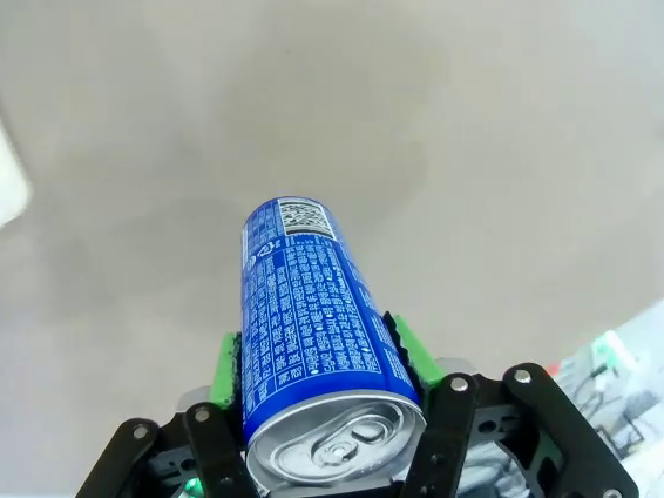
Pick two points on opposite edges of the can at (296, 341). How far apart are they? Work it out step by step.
Physical span: about 4.8 cm
Endpoints: (242, 346), (389, 334)
Span in pixels = sqrt((389 - 242)^2 + (346 - 334)^2) = 147 px
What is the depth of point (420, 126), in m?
0.249
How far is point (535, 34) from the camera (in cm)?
22.4
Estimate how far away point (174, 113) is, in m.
0.233
